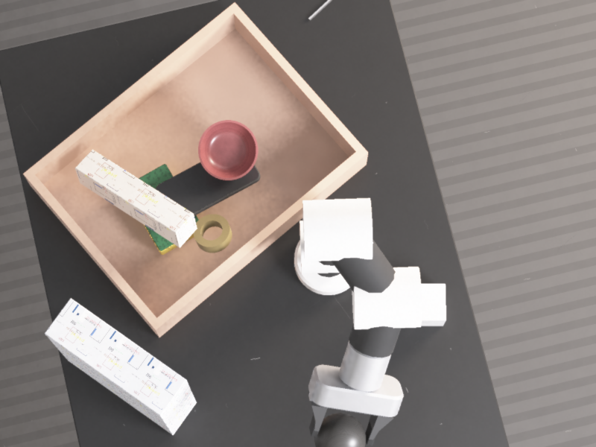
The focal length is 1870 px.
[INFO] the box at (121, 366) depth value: 2.46m
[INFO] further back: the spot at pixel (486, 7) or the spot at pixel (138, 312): the spot at pixel (486, 7)
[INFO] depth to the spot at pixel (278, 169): 2.79m
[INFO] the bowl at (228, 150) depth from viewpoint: 2.73m
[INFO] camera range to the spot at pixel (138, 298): 2.67m
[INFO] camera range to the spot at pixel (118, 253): 2.76m
